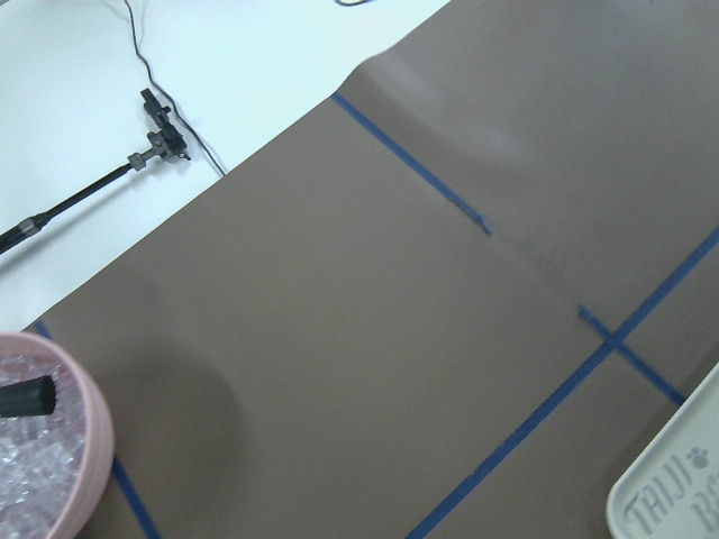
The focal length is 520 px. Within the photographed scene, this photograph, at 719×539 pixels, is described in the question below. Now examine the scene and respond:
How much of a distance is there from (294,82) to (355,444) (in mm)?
409

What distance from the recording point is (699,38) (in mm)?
559

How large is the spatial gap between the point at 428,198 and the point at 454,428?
22.4 centimetres

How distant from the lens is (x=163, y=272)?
0.534 meters

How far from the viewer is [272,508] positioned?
43.8 cm

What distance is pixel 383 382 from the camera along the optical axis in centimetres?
46.5

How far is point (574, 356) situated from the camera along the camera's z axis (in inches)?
17.81

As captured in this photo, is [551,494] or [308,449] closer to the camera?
[551,494]

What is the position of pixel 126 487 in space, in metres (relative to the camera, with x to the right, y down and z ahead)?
(-0.205, 0.189, 0.458)

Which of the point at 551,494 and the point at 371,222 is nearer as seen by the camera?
the point at 551,494

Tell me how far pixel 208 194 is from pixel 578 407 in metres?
0.414

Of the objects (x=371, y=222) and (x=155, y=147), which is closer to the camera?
(x=371, y=222)

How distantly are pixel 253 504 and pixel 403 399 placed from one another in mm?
155

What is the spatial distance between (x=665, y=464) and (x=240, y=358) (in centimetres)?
36.7

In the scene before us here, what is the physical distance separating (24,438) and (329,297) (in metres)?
0.284

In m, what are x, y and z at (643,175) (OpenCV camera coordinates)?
(0.276, -0.095, 0.509)

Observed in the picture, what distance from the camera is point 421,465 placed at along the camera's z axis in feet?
1.431

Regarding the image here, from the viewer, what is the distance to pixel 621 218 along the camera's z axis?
1.625 ft

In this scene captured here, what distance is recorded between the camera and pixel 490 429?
0.439 meters

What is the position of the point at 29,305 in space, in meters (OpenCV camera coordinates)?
(-0.340, 0.034, 0.537)

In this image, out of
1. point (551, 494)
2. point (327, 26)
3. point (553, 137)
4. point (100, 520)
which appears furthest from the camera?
point (327, 26)

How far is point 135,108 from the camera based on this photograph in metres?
0.623

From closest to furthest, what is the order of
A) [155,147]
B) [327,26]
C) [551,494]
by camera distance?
[551,494] → [155,147] → [327,26]
